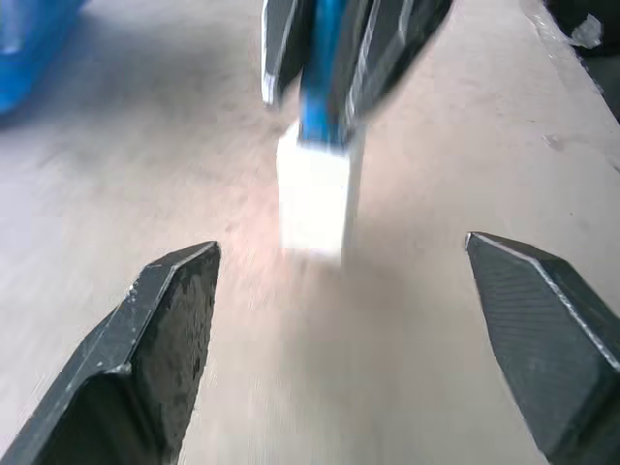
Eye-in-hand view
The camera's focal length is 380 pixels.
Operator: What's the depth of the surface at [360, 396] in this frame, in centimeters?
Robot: about 10.8 centimeters
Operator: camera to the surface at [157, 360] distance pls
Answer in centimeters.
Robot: about 6.3 centimeters
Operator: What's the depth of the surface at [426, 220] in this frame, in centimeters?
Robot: about 15.1 centimeters
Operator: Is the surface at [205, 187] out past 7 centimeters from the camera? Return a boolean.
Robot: true
